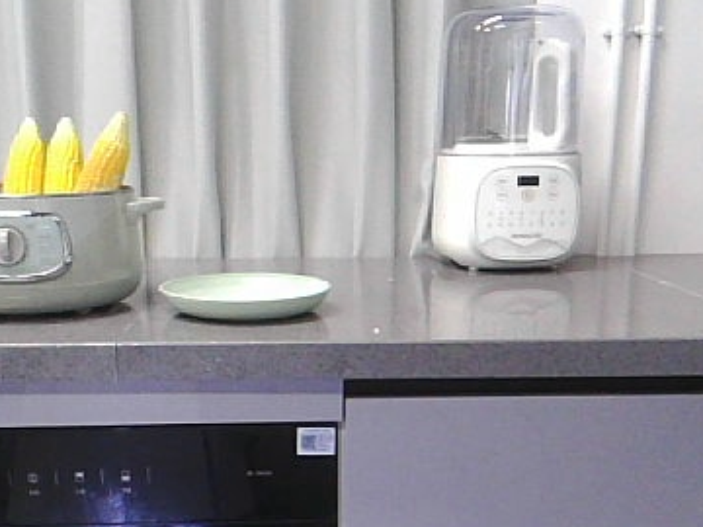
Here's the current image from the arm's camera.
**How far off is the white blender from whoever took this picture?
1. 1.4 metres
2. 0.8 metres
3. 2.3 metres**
1

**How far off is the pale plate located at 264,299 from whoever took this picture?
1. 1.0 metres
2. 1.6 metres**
1

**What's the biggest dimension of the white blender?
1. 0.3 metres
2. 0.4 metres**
2

